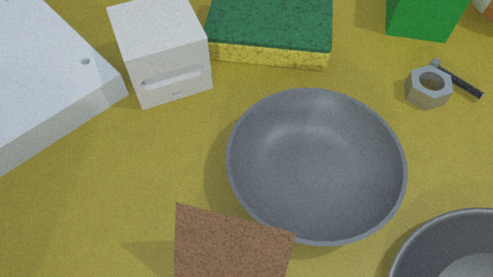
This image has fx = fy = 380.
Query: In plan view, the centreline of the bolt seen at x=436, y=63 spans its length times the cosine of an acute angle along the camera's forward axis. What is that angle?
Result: 43°
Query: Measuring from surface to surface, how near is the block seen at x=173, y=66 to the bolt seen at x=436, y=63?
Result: 0.187 m
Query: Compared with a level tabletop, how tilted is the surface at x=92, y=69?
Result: 0°
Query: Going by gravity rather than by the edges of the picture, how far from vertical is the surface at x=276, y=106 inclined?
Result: 37°
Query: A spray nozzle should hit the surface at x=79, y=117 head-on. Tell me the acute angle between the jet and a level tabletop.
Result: 0°
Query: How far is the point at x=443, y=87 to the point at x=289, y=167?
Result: 0.147 m
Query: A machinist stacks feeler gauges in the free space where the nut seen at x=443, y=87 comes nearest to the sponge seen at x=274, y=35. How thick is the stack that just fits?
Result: 0.068 m
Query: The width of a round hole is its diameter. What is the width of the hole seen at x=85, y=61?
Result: 0.008 m
